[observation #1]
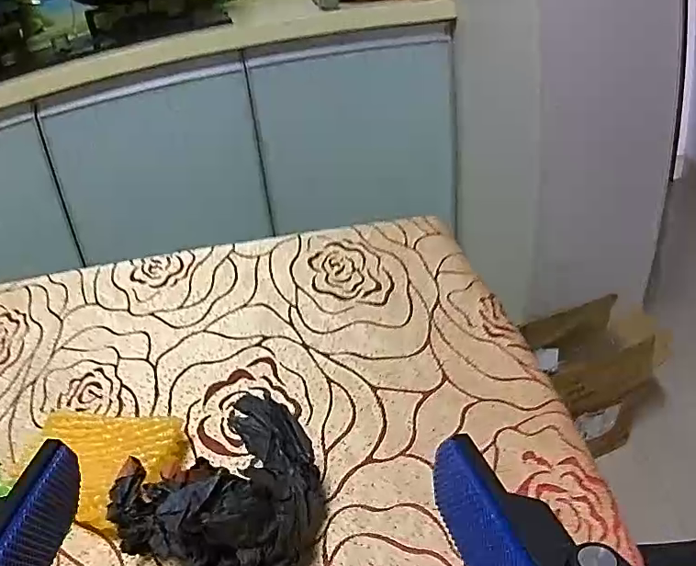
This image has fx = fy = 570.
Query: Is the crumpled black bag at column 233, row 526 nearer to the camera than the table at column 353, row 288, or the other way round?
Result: crumpled black bag
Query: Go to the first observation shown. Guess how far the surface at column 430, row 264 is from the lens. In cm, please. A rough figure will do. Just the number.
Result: 40
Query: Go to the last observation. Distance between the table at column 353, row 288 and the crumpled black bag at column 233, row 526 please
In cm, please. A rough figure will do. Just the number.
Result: 23
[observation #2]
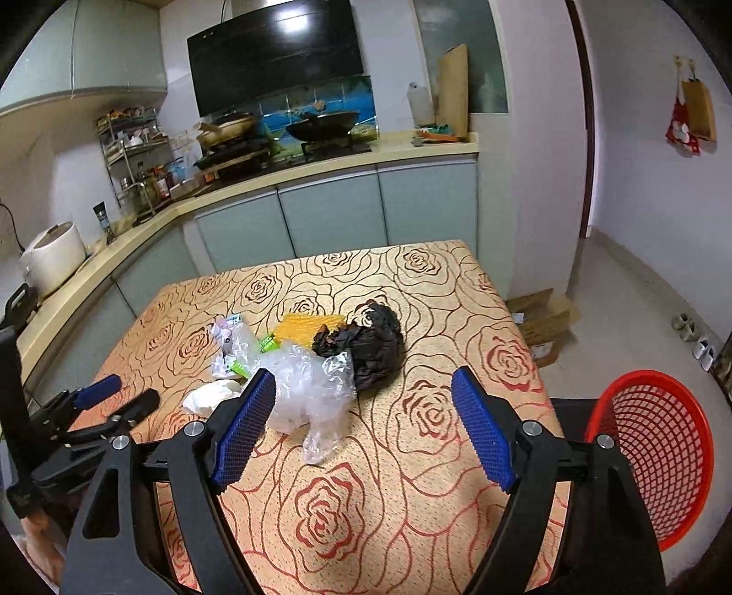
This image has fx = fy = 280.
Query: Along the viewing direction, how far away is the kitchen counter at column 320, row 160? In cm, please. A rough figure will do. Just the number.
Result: 92
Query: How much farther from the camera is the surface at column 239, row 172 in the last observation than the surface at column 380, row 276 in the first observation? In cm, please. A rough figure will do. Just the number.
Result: 63
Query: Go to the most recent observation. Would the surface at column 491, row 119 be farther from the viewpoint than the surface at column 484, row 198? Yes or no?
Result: no
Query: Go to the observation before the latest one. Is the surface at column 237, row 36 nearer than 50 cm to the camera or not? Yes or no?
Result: no
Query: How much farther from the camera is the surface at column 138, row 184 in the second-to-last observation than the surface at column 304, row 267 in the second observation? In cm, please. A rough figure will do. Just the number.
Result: 45
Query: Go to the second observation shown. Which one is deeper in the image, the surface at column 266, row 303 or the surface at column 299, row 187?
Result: surface at column 299, row 187
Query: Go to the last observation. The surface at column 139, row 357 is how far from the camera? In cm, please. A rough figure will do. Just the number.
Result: 34
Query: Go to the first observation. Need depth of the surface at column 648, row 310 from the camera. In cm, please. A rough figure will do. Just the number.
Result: 140
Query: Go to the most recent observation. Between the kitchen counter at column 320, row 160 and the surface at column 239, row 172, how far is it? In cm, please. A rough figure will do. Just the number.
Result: 38
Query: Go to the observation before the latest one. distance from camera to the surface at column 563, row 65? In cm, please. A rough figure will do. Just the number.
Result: 75
